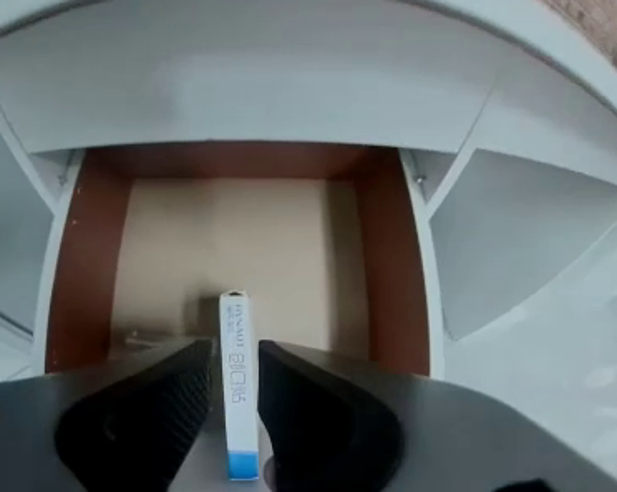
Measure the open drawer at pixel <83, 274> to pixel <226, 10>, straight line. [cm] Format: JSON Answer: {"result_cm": 21.8}
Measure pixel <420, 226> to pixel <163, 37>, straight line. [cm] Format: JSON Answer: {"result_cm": 20.0}
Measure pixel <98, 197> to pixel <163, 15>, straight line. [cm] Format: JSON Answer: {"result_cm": 18.1}
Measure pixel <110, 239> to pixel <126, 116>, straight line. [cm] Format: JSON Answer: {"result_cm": 15.7}
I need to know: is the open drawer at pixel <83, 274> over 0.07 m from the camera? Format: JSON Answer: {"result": true}
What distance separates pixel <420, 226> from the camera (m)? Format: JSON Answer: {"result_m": 0.193}
